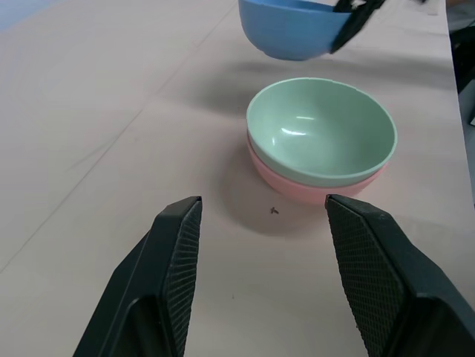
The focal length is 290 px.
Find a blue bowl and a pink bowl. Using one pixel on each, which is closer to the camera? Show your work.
Blue bowl: pixel (291, 30), depth: about 30.8 cm
Pink bowl: pixel (312, 195), depth: about 24.0 cm
Depths: 24.0 < 30.8
Closer: pink bowl
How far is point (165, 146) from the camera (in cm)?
33.4
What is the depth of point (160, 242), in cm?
6.9
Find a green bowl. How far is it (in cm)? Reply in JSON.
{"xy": [320, 133], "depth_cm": 32.0}
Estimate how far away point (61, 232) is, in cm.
27.3
